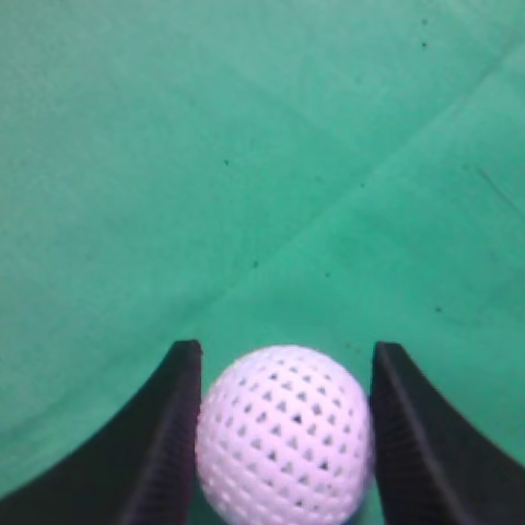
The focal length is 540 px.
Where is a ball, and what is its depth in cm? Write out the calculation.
Location: (283, 434)
Opposite edges: (197, 434), (371, 434)
Size in pixels = 371 - 197 = 174 px
True size ≈ 3.3 cm
Depth = focal length · true size / size in pixels = 540 · 3.3 / 174 = 10.2 cm
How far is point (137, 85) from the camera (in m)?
0.144
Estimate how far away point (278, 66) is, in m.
0.148
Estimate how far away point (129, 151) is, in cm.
14.4
